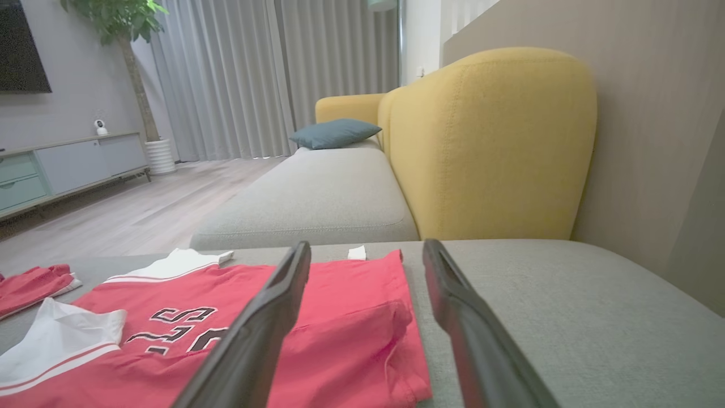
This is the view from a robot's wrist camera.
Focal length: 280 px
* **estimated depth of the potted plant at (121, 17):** 8.1 ft
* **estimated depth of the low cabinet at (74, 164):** 6.6 ft
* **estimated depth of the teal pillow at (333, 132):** 5.6 ft
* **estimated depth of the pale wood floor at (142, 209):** 6.4 ft
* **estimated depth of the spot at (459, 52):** 4.4 ft
